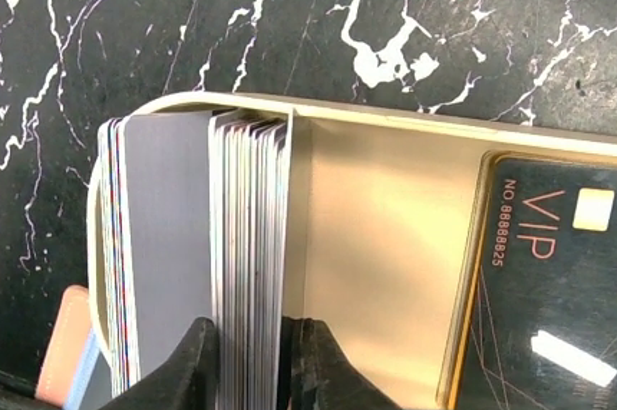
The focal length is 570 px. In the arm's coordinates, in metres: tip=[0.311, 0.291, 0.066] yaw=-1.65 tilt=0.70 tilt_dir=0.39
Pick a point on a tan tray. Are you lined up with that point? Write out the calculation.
Tan tray: at (395, 174)
Going straight down, the gripper lands at: (312, 282)
Offset right in the image: about 0.026 m
Offset up in the image: about 0.037 m
Image right, in the arm's axes = (cos(yaw), sin(yaw)) = (cos(-1.65), sin(-1.65)) = (-0.079, -0.997)
Image up, in the arm's axes = (-sin(yaw), cos(yaw)) = (0.997, -0.079)
Move = offset right * image right + offset up * image up = 0.026 * (-0.079, -0.997) + 0.037 * (0.997, -0.079) = (0.035, -0.029) m
New position = tip + move = (0.311, 0.291) + (0.035, -0.029) = (0.346, 0.262) m
Distance to move = sqrt(0.035^2 + (-0.029)^2) = 0.045 m
Lined up (within 0.02 m)? 0.045 >= 0.02, so no
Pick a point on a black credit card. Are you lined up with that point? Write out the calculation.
Black credit card: at (593, 251)
Going straight down, the gripper lands at: (312, 282)
Offset right in the image: about 0.083 m
Offset up in the image: about 0.020 m
Image right, in the arm's axes = (cos(yaw), sin(yaw)) = (cos(-1.65), sin(-1.65)) = (-0.079, -0.997)
Image up, in the arm's axes = (-sin(yaw), cos(yaw)) = (0.997, -0.079)
Move = offset right * image right + offset up * image up = 0.083 * (-0.079, -0.997) + 0.020 * (0.997, -0.079) = (0.013, -0.084) m
New position = tip + move = (0.311, 0.291) + (0.013, -0.084) = (0.324, 0.207) m
Distance to move = sqrt(0.013^2 + (-0.084)^2) = 0.085 m
Lined up (within 0.02 m)? 0.085 >= 0.02, so no
